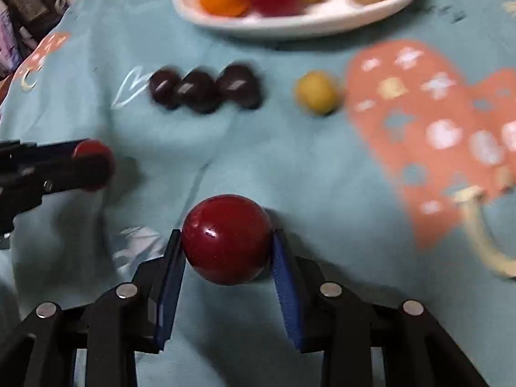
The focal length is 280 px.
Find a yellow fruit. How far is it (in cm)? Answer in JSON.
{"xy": [316, 91], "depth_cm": 14.8}
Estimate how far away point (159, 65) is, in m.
0.24
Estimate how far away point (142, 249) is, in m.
0.15
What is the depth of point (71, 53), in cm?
34.0
